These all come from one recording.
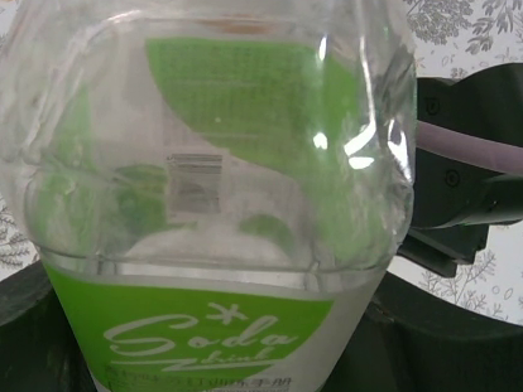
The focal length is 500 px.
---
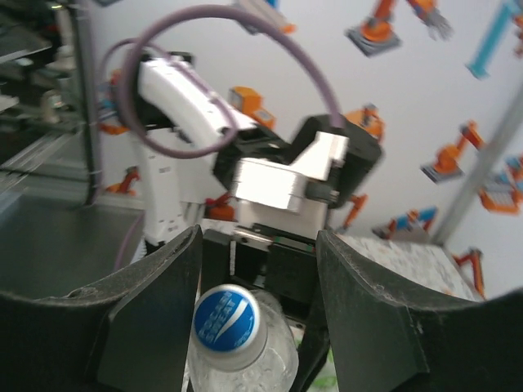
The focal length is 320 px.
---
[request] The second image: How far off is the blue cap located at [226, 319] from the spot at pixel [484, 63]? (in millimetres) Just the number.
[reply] 880
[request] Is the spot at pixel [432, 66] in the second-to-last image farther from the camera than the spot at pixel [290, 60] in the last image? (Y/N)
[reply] N
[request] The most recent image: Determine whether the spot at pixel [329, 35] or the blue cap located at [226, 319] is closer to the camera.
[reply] blue cap located at [226, 319]
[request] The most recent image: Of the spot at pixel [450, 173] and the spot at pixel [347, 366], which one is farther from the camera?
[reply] spot at pixel [450, 173]
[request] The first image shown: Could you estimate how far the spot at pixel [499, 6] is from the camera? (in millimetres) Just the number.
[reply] 500
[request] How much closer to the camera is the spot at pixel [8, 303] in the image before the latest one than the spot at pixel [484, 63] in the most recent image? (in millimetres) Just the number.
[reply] 656
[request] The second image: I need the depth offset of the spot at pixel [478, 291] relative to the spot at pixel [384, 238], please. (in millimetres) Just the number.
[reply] -176
